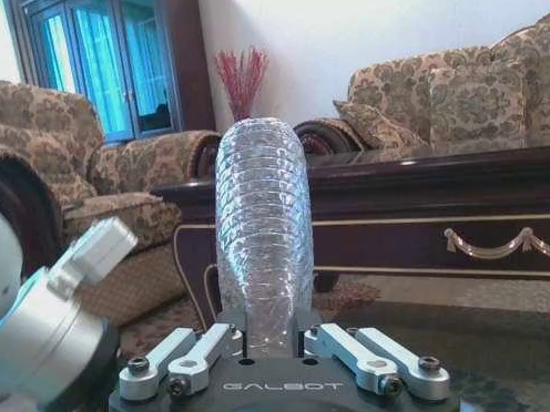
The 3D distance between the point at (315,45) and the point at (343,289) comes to 188 centimeters.
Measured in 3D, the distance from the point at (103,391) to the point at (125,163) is 175 centimeters.
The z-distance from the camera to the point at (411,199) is 76 centimeters.
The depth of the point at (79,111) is 201 centimeters.
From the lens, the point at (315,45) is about 294 centimeters away.
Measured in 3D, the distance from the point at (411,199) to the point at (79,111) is 176 centimeters.
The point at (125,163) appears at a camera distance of 190 centimeters.
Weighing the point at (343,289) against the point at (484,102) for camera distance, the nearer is the point at (343,289).
